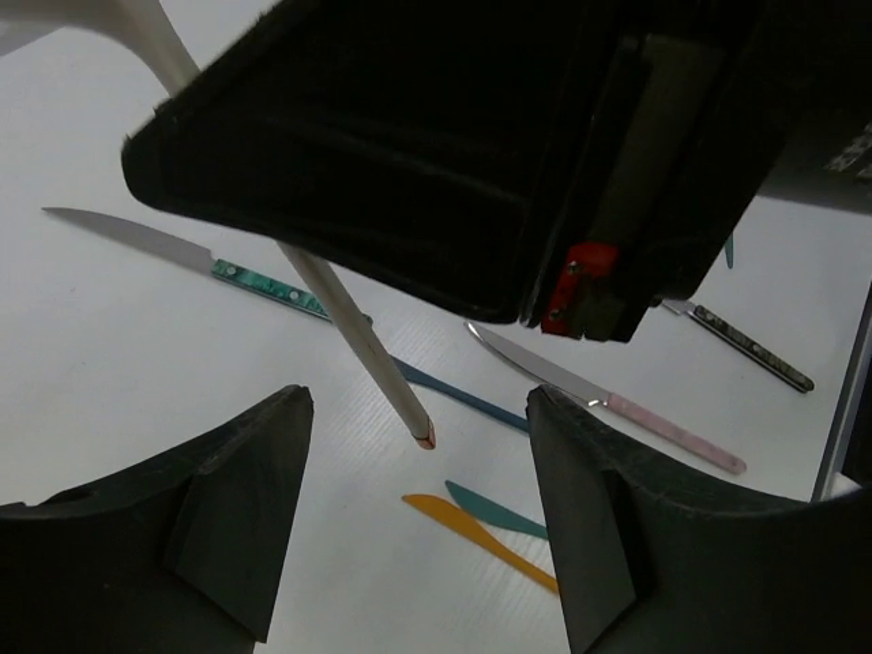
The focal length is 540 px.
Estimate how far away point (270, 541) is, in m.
0.114
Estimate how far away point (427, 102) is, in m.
0.082
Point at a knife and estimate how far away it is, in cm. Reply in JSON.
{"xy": [589, 394], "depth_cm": 39.1}
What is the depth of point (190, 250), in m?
0.370
